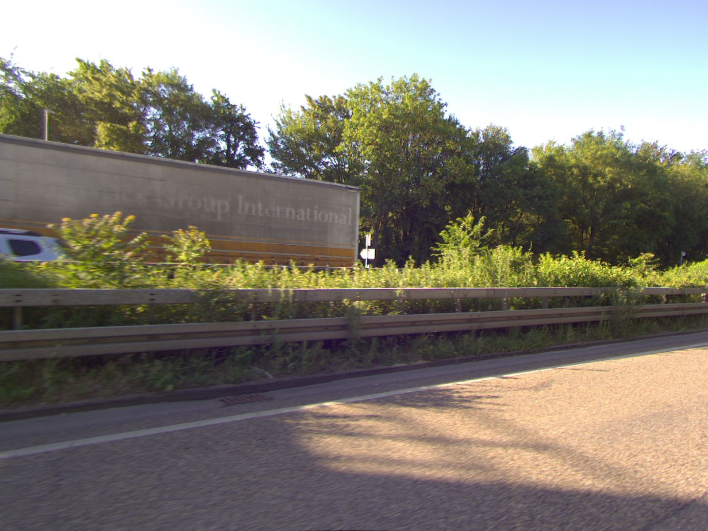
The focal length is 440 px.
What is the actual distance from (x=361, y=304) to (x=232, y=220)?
766 centimetres

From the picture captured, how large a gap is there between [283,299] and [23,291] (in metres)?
3.03

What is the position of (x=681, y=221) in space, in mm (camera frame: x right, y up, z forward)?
(37320, 4811, 50014)

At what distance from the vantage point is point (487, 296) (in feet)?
30.0

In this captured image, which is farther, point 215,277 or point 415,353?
point 415,353

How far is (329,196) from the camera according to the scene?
15275mm

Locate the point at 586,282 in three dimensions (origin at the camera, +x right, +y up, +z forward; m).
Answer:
(5.50, -0.37, 10.36)

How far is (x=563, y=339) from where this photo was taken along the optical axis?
907 cm

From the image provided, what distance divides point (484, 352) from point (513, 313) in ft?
4.59

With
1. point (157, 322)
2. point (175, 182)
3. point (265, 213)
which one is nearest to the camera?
point (157, 322)

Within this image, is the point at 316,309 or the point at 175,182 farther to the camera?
the point at 175,182

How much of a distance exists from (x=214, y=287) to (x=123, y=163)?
8237 mm

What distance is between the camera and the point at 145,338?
517 centimetres

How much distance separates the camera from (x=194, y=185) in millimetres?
12892

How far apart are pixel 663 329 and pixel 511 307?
5248 mm

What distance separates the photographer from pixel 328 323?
6.45m

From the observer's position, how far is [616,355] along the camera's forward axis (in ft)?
26.2

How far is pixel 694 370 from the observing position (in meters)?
6.92

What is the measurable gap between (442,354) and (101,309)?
5071 millimetres

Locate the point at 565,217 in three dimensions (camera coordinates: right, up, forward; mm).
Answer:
(23511, 5158, 48567)

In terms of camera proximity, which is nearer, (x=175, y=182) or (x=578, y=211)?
(x=175, y=182)

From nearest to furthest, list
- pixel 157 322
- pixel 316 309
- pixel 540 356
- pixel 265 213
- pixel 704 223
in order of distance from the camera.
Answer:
pixel 157 322 → pixel 316 309 → pixel 540 356 → pixel 265 213 → pixel 704 223

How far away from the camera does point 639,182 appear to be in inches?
1677
